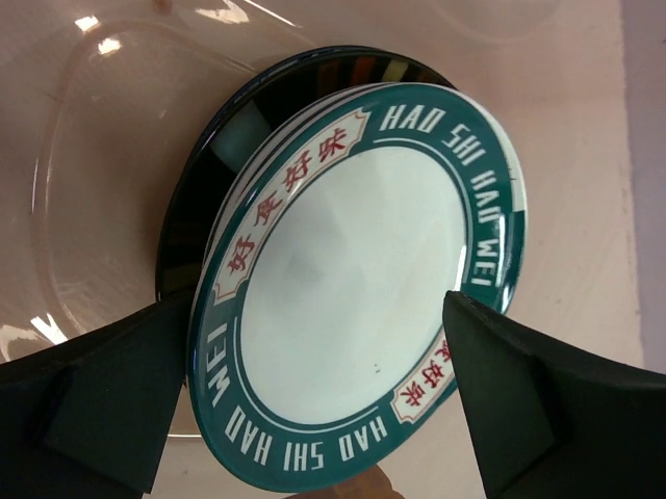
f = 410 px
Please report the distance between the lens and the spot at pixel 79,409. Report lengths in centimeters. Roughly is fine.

8 cm

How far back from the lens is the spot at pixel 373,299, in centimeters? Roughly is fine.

23 cm

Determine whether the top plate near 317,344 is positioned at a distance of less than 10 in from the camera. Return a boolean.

true

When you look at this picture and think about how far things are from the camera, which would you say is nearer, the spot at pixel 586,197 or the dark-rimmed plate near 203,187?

the dark-rimmed plate near 203,187

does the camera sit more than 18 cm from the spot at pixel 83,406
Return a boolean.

false

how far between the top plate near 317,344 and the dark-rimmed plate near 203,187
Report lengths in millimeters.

98 mm

